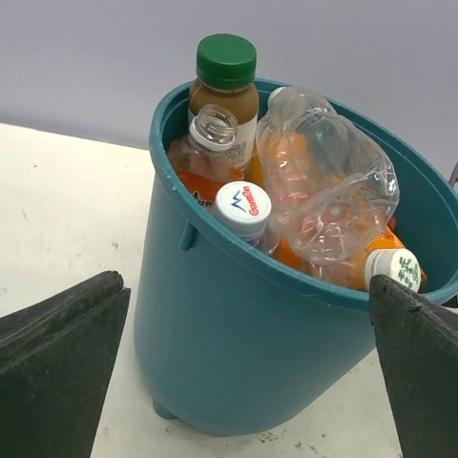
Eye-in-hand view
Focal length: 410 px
Q: If you had to point to where the white cap at (394, 262) is, would you point left or right of centre?
A: left
B: right
A: B: right
Q: Which of the white cap at (394, 262) or the bottle at (223, 86) does not have the other one to its right, from the camera's view?
A: the white cap
B: the bottle
A: A: the white cap
